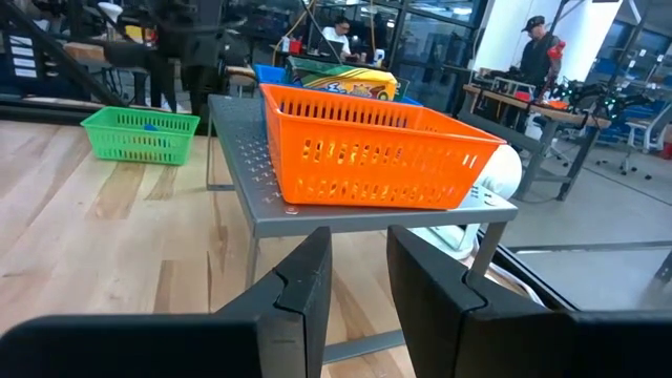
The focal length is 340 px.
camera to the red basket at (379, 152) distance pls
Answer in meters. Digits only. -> 0.209
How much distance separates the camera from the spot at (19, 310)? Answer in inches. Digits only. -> 10.5
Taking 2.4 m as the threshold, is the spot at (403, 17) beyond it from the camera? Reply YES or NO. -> YES
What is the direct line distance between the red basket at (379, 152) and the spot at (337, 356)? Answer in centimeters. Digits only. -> 17.8
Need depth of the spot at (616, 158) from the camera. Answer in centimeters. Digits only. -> 481.9
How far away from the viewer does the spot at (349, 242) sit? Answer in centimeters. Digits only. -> 44.4
